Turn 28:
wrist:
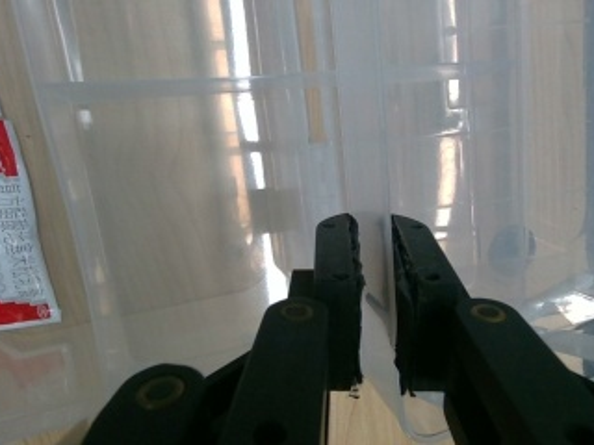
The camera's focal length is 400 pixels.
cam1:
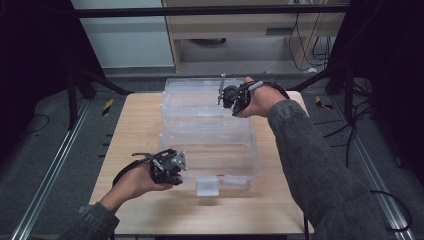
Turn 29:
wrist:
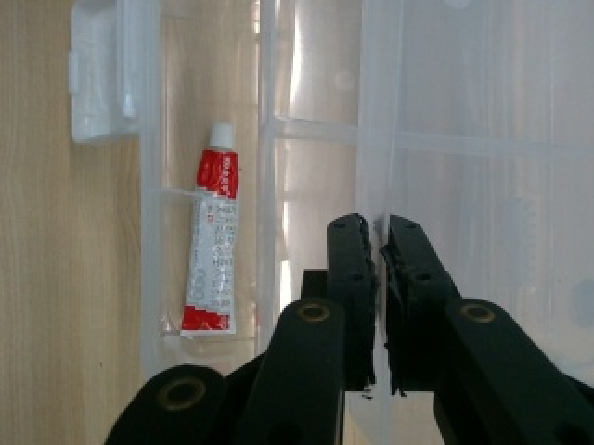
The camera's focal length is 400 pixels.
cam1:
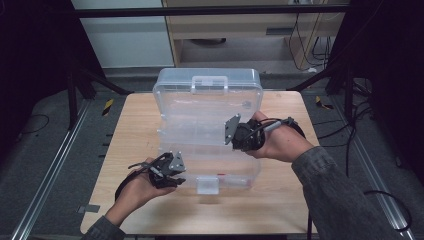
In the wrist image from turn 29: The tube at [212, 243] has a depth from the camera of 25.6 cm.
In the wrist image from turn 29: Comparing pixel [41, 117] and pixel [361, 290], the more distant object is pixel [41, 117].
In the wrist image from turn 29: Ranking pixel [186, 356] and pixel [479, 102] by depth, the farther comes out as pixel [186, 356].
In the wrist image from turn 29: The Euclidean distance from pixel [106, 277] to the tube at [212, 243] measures 6.6 cm.
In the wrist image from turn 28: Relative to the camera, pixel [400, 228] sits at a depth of 9.7 cm.
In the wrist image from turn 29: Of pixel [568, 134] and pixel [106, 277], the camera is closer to pixel [568, 134].
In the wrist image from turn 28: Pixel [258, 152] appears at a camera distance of 26.9 cm.
